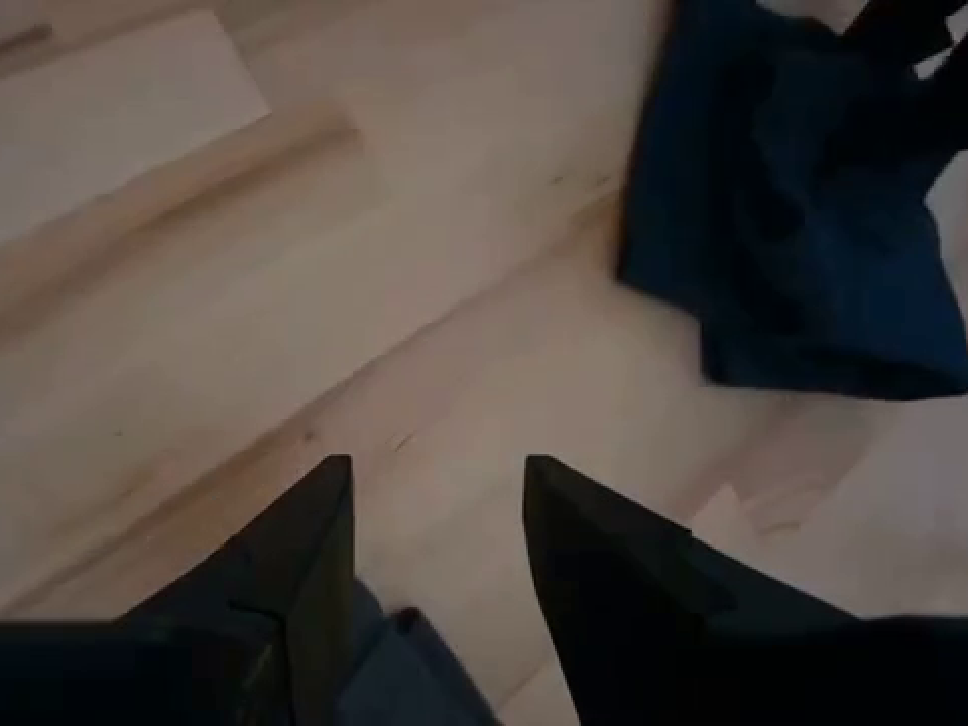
| end effector lateral offset to the navy garment @ column 781, row 243 (cm) | 16.2 to the right |
| vertical end effector jog to the navy garment @ column 781, row 243 in wrist frame (cm) | 1.0 up |
| forward distance from the gripper tips along the gripper's pointing direction to the navy garment @ column 781, row 243 (cm) | 19.3 |
